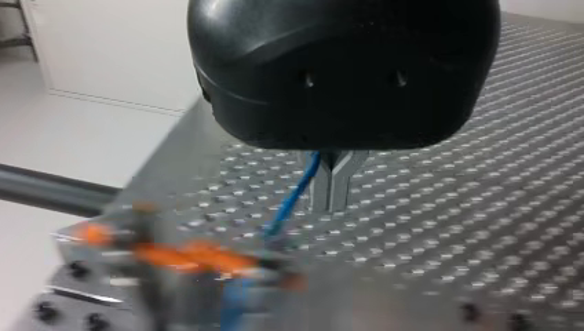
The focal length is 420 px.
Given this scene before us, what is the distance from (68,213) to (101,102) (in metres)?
1.424

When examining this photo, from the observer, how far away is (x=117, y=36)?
56.79 inches

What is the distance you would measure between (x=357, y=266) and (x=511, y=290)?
4.15 inches

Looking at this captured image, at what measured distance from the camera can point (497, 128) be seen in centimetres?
44.0

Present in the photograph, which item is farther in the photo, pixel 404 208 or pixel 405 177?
pixel 405 177

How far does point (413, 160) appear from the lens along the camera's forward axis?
38.2cm

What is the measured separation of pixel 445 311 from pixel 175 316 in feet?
0.547

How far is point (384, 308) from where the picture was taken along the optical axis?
0.869 feet

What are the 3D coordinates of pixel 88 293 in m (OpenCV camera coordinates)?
(-0.123, 0.068, 0.249)

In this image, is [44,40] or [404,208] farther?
[44,40]

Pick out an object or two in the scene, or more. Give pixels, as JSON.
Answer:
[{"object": "blue cable", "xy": [292, 200]}]

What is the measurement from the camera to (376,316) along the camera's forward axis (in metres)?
0.260

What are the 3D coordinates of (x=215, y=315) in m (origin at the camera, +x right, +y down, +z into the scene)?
(-0.047, 0.080, 0.245)

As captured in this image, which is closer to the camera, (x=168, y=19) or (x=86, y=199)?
(x=86, y=199)

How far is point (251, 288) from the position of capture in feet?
0.858

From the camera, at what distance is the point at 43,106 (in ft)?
5.138

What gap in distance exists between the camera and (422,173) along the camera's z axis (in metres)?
0.371

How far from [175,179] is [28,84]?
5.564ft
